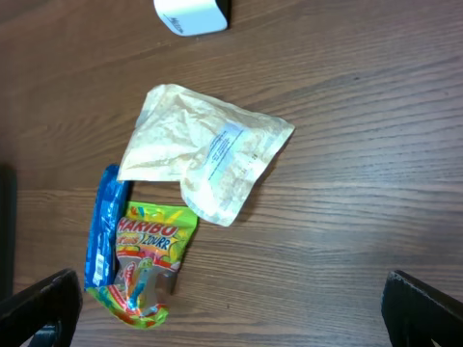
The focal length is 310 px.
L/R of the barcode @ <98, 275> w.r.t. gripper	left
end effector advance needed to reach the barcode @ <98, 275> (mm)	284
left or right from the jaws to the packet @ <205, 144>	left
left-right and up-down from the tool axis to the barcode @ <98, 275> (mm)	197 to the left, 261 down
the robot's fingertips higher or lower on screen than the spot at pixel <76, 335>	higher
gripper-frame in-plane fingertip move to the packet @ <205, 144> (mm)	30 to the left, 54 down
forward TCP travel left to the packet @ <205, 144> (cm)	28.3
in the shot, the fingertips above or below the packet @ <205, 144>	below
